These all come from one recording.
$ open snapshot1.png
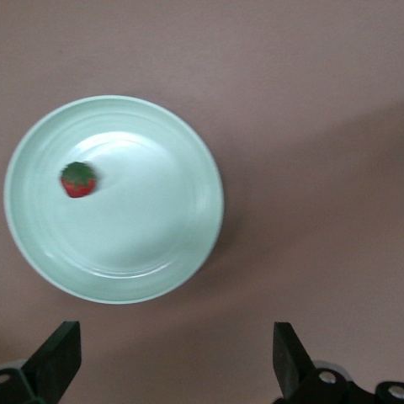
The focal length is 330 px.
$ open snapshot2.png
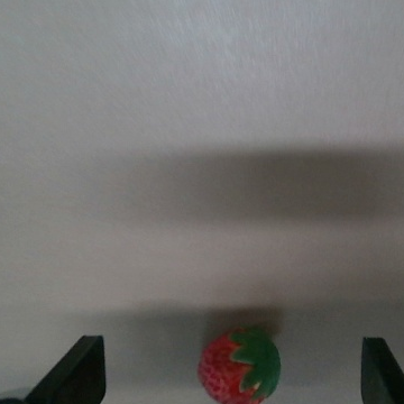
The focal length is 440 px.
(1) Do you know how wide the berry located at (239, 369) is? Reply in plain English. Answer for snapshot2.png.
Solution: Probably around 3.2 cm.
